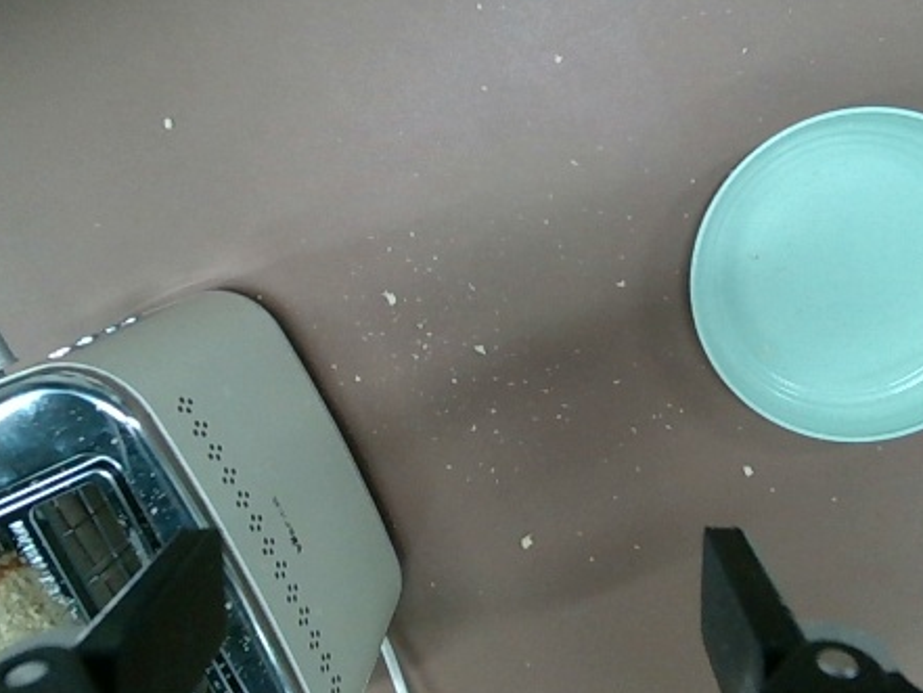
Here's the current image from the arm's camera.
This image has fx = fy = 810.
Prompt: Camera view: the bread slice at pixel (x=5, y=606) left or right of the gripper?
A: left
B: right
Response: A

Prompt: Camera view: the pale green plate at pixel (x=867, y=254) left or right of the gripper?
A: left
B: right
Response: B

Prompt: Camera view: the toaster at pixel (x=183, y=417) left or right of the gripper?
A: right
B: left
Response: B

